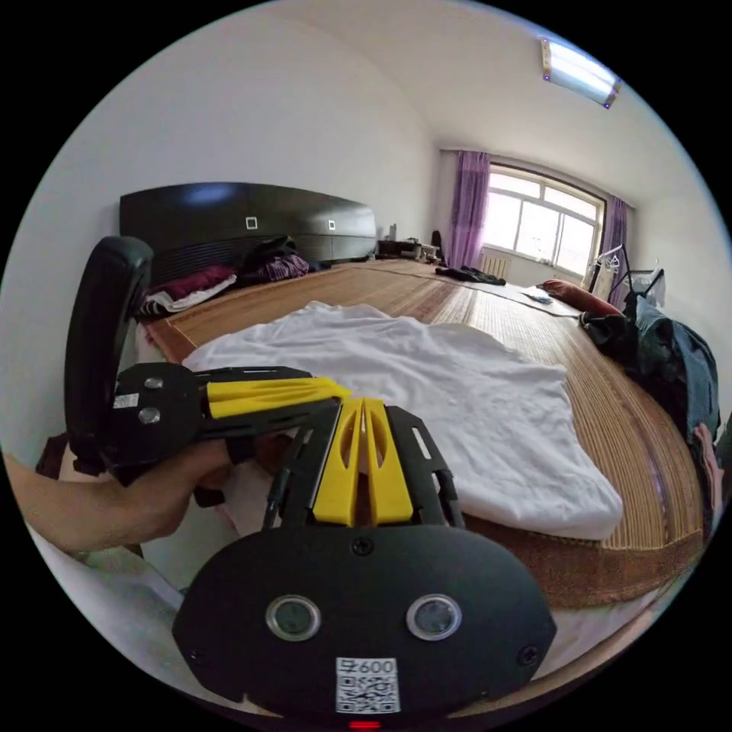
The spot at (453, 399) or the spot at (386, 242): which one is nearer the camera?

the spot at (453, 399)

The spot at (219, 284) or the spot at (342, 278): which one is nearer the camera?

the spot at (219, 284)

The spot at (258, 264) or the spot at (461, 342): which one is nearer the camera?

the spot at (461, 342)

If you stretched a string from the spot at (309, 305) straight to the spot at (342, 278), how long would it be?

roughly 21.9 in

Depth reading at the spot at (309, 305)?

roughly 27.9 in

Distance, the spot at (219, 284) to the spot at (461, 342)?

roughly 43.2 in

How far apart are the spot at (386, 242) and the spot at (258, 264) in real space, point to point?

roughly 87.9 in

